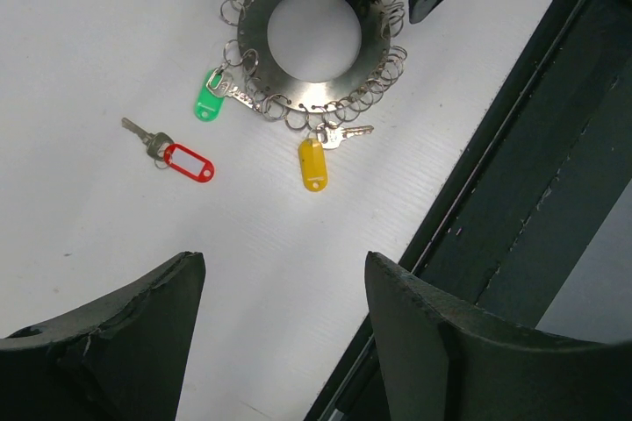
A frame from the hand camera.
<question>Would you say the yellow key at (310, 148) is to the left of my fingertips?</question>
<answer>No</answer>
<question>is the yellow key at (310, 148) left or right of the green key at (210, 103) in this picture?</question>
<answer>Right</answer>
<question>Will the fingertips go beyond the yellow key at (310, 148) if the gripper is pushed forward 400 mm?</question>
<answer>Yes</answer>
